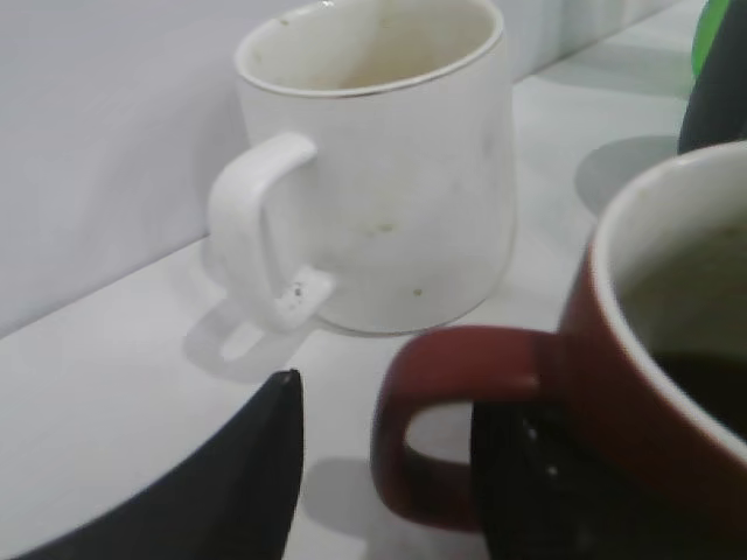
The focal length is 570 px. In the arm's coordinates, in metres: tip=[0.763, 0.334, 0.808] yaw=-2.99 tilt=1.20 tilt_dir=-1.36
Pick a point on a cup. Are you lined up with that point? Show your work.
Cup: pixel (364, 216)
Spot straight below the gripper: (402, 507)
Gap right in the picture: about -0.004 m
Gap up in the picture: about 0.058 m
Picture right, in the arm's axes = (cos(yaw), sin(yaw)) = (cos(-2.99), sin(-2.99)) = (-0.989, -0.151)
Picture up, in the arm's axes = (-sin(yaw), cos(yaw)) = (0.151, -0.989)
Move = gap right * picture right + gap up * picture up = -0.004 * (-0.989, -0.151) + 0.058 * (0.151, -0.989) = (0.013, -0.057) m
New position = tip + move = (0.763, 0.334) + (0.013, -0.057) = (0.776, 0.277) m
Length of the move = sqrt(0.013^2 + (-0.057)^2) = 0.058 m
Lined up (within 0.02 m)? 0.058 >= 0.02, so no
